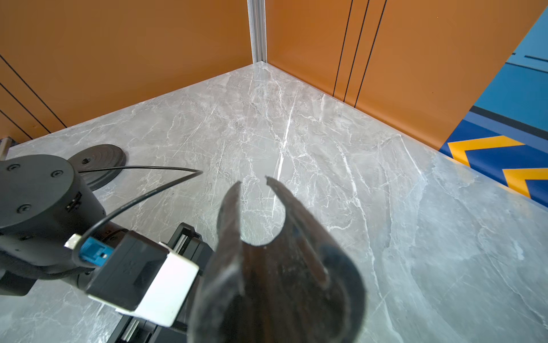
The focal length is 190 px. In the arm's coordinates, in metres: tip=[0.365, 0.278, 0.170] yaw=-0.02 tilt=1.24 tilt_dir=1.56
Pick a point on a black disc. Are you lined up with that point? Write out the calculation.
Black disc: at (105, 155)
Going straight down, the gripper lands at: (274, 327)
Error right in the image ≈ -0.324 m
Error up in the image ≈ 0.245 m
Image right, in the arm's axes = (cos(yaw), sin(yaw)) = (cos(-0.02), sin(-0.02)) = (1.000, -0.020)
Image up, in the arm's axes = (-sin(yaw), cos(yaw)) = (0.020, 1.000)
Move = error right × image right + error up × image up = -0.324 × (1.000, -0.020) + 0.245 × (0.020, 1.000) = (-0.319, 0.251) m
Goal = tip + move = (0.365, 0.278) + (-0.319, 0.251) = (0.046, 0.529) m
Length of the move = √((-0.319)² + 0.251²) = 0.406 m
Lined up (within 0.02 m)? 0.406 ≥ 0.02, so no
